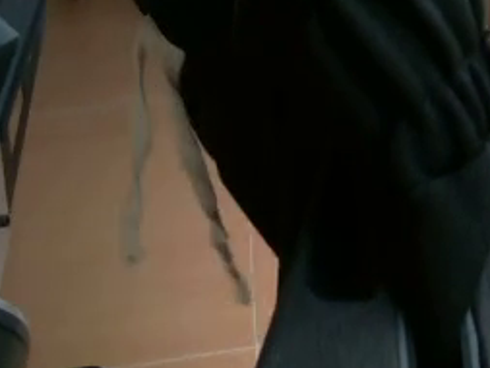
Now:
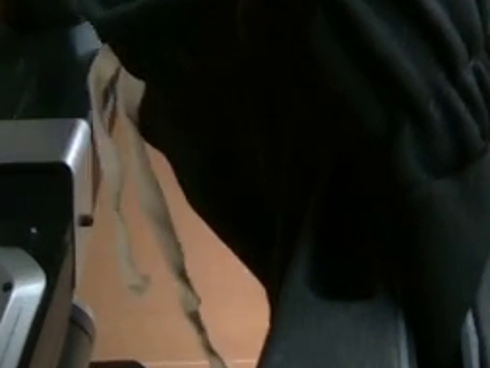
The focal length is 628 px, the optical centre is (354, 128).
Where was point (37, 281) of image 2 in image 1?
out of view
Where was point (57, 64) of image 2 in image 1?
out of view
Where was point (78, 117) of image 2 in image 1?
out of view
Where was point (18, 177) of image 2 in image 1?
out of view
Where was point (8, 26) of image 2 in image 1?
out of view
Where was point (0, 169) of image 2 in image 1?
out of view
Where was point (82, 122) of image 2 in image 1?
out of view
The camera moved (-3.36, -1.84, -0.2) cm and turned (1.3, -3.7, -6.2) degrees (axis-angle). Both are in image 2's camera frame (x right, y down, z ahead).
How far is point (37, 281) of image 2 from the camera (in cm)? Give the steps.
Same point in image 1: out of view, so can't triangulate
Depth ≈ 42.5 cm
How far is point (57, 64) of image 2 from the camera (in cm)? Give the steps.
Same point in image 1: out of view, so can't triangulate
Depth ≈ 55.3 cm
